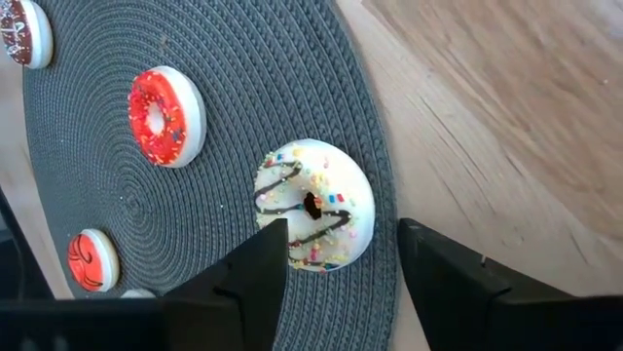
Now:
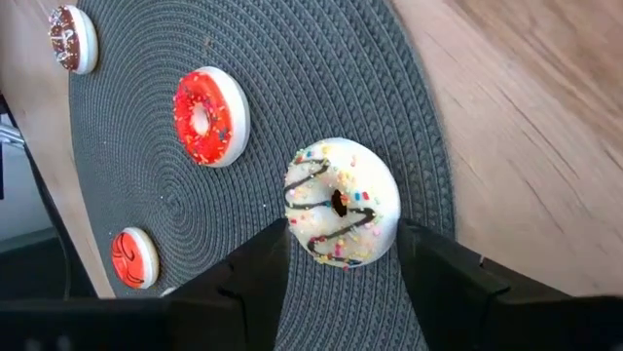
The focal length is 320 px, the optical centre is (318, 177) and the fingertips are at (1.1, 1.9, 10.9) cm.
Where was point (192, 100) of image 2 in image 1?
[146, 100]
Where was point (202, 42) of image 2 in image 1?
[159, 40]
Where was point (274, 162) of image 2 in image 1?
[231, 163]
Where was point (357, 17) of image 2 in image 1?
[306, 21]
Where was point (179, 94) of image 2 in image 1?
[133, 93]
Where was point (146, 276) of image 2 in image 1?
[105, 278]
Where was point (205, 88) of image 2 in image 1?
[159, 88]
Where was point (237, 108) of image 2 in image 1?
[191, 109]
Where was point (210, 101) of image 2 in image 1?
[164, 101]
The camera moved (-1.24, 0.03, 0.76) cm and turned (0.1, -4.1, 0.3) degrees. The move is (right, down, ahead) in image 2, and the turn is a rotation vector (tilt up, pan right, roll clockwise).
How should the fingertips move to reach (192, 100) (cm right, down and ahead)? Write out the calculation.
In image 1: (146, 100)
Lens distortion: small
With the camera's turn undone = (146, 100) rotated by (-0.1, 4.1, -0.3) degrees = (174, 104)
Parallax in x = 174 - 192 = -18 px
Pixels from centre = 174 - 318 = -144 px
Depth = (focal length * move right - pixels from centre * move ahead) / parallax = (320 * (-1.24) - (-144) * 0.76) / (-18) = (-396.8 - (-109.44)) / (-18) = -287.36 / (-18) = 16.0 cm
Right of the camera = (x - centre x) * depth / focal length = (192 - 318) * 16.0 / 320 = -6.3 cm
Down from the camera = (y - centre y) * depth / focal length = (100 - 177) * 16.0 / 320 = -3.9 cm
From the fingertips = (right, down, depth) - fingertips = (-6.3, -3.9, 16.0) - (1.1, 1.9, 10.9) = (-7.4, -5.8, 5.1) cm
Would the fingertips close on that exact spot? no
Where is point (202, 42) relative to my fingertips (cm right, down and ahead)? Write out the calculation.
In image 1: (159, 40)
Lens distortion: small, but there's too little parallax to triangulate reliably
Depth by eye ~ 16.9 cm
Right of the camera = (x - centre x) * depth / focal length = (202 - 318) * 16.9 / 320 = -6.1 cm
Down from the camera = (y - centre y) * depth / focal length = (42 - 177) * 16.9 / 320 = -7.1 cm
From the fingertips = (right, down, depth) - fingertips = (-6.1, -7.1, 16.9) - (1.1, 1.9, 10.9) = (-7.2, -9.0, 6.0) cm
Would the fingertips close on that exact spot? no
